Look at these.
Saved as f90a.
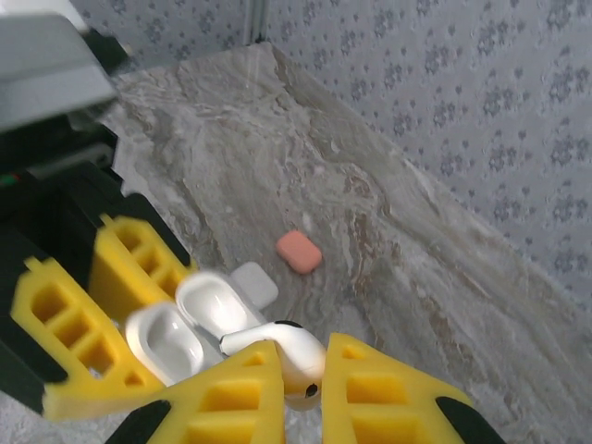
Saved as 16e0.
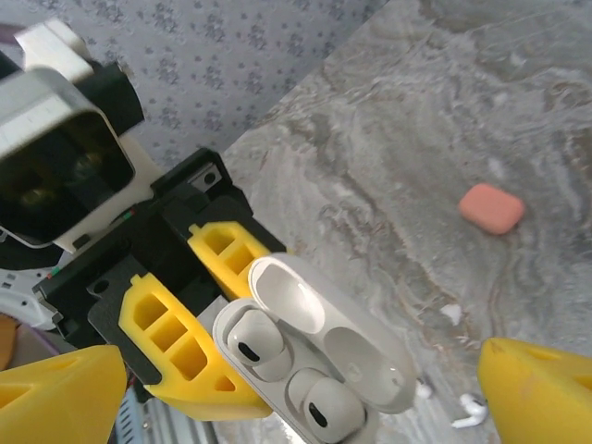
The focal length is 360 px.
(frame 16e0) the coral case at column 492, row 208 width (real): 59 millimeters
